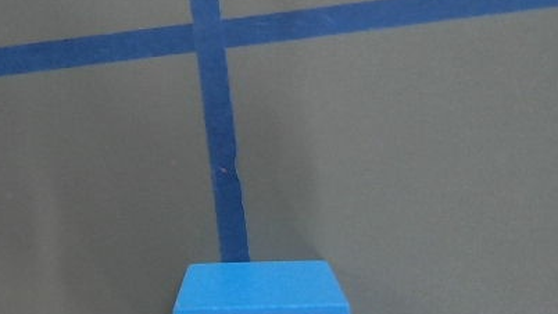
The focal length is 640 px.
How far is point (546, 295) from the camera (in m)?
0.221
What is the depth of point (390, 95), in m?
0.222
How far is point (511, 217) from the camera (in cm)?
22.1
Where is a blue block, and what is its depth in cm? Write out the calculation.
Pixel: (306, 292)
Edge pixels: (178, 295), (339, 287)
Size in the image = sqrt((339 - 178)^2 + (295 - 287)^2) = 161 px
Actual size: about 4.7 cm
Distance from the camera = focal length * actual size / size in the image = 640 * 4.7 / 161 = 18.7 cm
